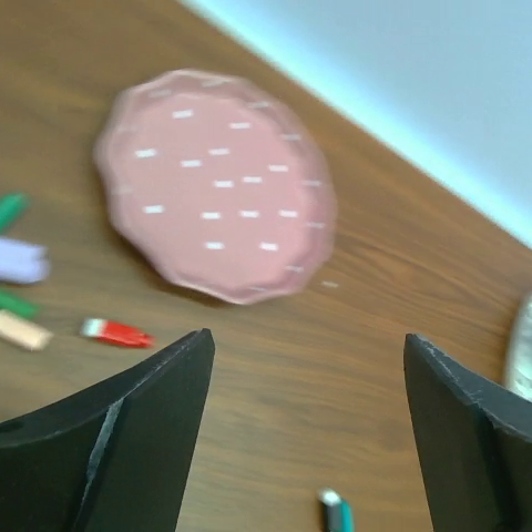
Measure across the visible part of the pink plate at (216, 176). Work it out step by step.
Actual size: about 19.5 cm
Opposite edges: (188, 70), (246, 303)
Apparent size = sqrt((246 - 188)^2 + (303 - 70)^2) = 240 px
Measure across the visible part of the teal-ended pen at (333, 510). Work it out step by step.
Actual size: about 2.6 cm
Opposite edges: (321, 512), (351, 508)
Apparent size = sqrt((351 - 321)^2 + (512 - 508)^2) = 30 px
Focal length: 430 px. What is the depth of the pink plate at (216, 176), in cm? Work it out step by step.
Depth = focal length * actual size / apparent size = 430 * 19.5 / 240 = 34.9 cm
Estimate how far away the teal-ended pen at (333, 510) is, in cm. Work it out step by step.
Depth = focal length * actual size / apparent size = 430 * 2.6 / 30 = 37.3 cm
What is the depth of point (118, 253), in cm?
30.1
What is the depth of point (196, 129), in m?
0.354
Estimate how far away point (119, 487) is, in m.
0.082
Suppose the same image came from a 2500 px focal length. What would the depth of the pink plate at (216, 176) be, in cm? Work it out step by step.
Depth = focal length * actual size / apparent size = 2500 * 19.5 / 240 = 203.1 cm
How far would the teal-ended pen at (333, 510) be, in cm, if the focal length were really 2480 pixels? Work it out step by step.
Depth = focal length * actual size / apparent size = 2480 * 2.6 / 30 = 214.9 cm
